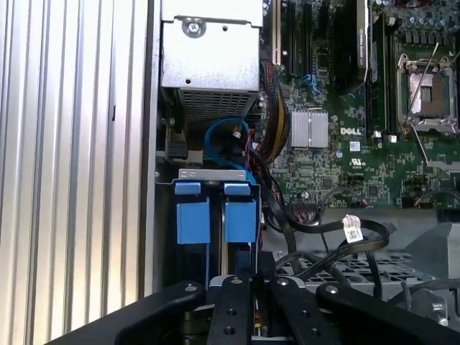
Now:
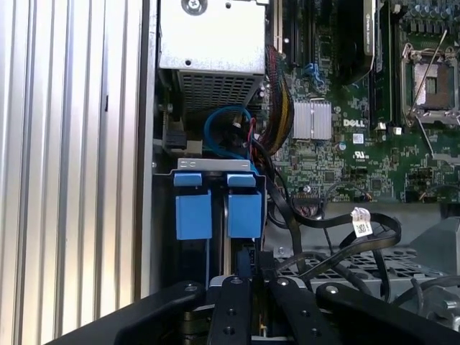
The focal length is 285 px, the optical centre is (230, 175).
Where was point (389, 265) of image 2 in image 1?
[384, 269]
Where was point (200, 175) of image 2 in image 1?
[199, 184]
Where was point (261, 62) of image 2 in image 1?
[256, 80]
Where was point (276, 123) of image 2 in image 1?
[273, 133]
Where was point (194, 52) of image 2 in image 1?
[194, 71]
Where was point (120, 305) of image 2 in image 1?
[126, 305]
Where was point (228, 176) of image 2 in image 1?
[225, 185]
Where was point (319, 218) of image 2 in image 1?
[316, 223]
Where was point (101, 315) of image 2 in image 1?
[108, 315]
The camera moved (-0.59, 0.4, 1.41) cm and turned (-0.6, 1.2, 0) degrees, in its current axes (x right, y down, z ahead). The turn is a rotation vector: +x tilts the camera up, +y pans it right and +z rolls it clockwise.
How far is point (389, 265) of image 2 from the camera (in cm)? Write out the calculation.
Match in image 1: (384, 269)
Lens distortion: small
Without the rotation = (384, 269) rotated by (0.6, -1.2, 0) degrees = (376, 265)
Shift in x = 376 - 389 = -13 px
Pixels from centre = 376 - 230 = 146 px
Depth = (focal length * move right - pixels from centre * move ahead) / shift = (285 * (-0.59) - 146 * 1.41) / (-13) = (-168.15 - 205.86) / (-13) = -374.01 / (-13) = 28.8 cm
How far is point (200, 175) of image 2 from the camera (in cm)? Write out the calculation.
Match in image 1: (199, 184)
Lens distortion: small
Without the rotation = (199, 184) rotated by (0.6, -1.2, 0) degrees = (193, 181)
Shift in x = 193 - 200 = -7 px, too small to triangulate
Estimated depth ≈ 17.0 cm
